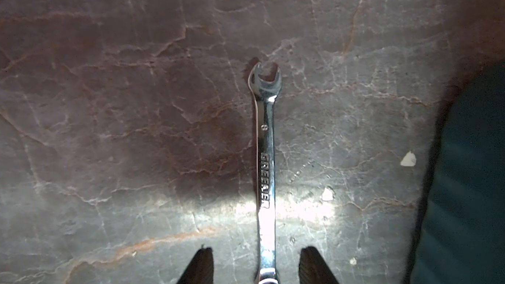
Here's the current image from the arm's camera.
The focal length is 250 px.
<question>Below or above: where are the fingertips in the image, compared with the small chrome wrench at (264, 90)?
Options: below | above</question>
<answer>below</answer>
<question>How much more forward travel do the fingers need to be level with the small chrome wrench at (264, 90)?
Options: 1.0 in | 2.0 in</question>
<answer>2.0 in</answer>
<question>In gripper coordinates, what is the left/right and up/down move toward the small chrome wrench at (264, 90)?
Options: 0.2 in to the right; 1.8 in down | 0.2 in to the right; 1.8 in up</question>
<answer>0.2 in to the right; 1.8 in up</answer>
